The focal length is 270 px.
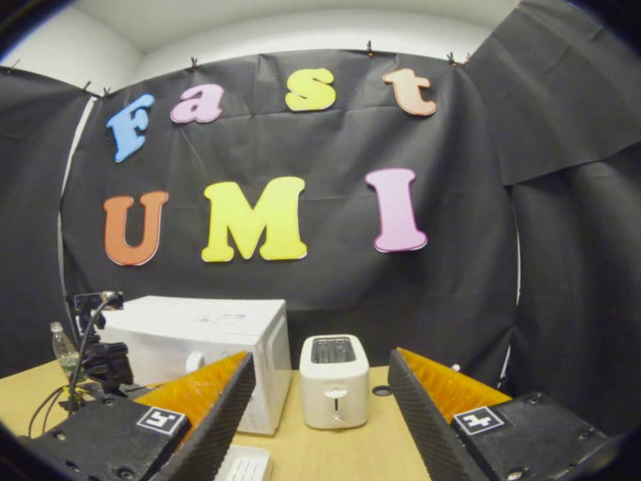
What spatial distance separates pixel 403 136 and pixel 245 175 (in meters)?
0.609

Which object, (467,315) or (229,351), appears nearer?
(229,351)

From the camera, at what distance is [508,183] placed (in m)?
0.799

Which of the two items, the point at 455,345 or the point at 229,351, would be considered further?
the point at 455,345

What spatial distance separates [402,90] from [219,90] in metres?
0.776

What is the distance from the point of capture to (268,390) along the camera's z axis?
0.402 meters

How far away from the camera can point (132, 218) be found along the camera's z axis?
2.844 feet

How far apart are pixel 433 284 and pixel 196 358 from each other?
76.3cm

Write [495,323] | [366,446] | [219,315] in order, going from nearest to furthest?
[366,446], [219,315], [495,323]

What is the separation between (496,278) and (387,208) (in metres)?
0.505

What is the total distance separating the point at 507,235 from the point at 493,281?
200mm

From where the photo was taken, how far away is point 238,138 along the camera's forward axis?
928 millimetres

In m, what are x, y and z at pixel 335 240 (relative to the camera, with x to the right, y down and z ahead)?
(0.048, 0.000, 0.876)

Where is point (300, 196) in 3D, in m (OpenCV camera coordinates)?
(-0.066, -0.171, 0.904)

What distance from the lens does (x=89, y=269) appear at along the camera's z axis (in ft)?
2.659

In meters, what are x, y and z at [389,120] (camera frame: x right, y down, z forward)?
(0.261, -0.521, 0.902)

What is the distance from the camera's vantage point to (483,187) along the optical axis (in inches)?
33.21

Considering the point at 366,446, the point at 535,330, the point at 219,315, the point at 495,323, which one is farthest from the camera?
the point at 495,323

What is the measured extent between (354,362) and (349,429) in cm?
17.3

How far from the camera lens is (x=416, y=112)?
2.942 ft

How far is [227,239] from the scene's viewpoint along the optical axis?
0.894 m

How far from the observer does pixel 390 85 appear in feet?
3.037

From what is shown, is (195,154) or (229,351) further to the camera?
(195,154)
